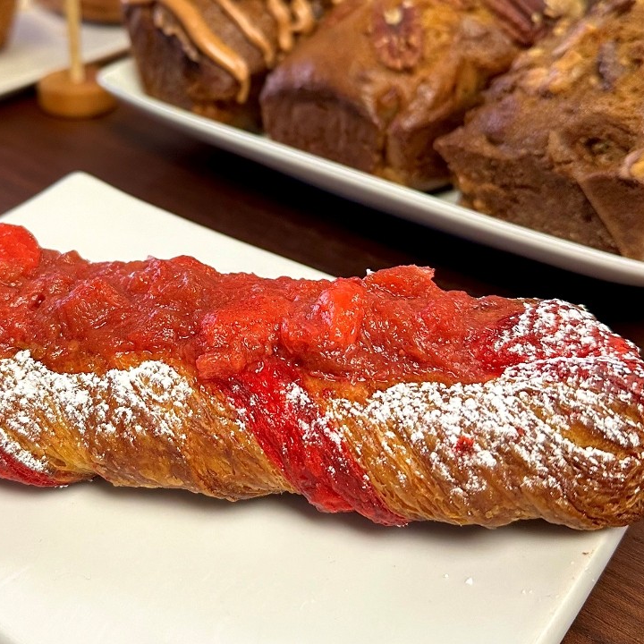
Q: Quick question, how long is the wood base of stand? I need it in centimetres.
A: 3.6 centimeters
